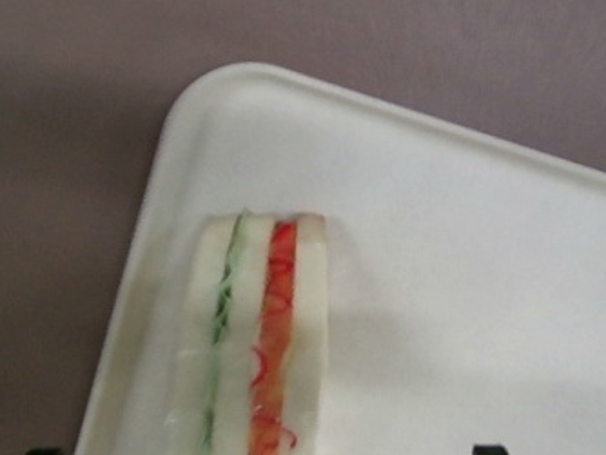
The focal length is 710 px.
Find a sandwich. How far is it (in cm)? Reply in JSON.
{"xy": [245, 416], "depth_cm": 22.8}
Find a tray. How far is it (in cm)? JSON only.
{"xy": [581, 334], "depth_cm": 29.3}
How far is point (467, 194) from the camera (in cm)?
28.2
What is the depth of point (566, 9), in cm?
27.5
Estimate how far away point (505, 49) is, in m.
0.276
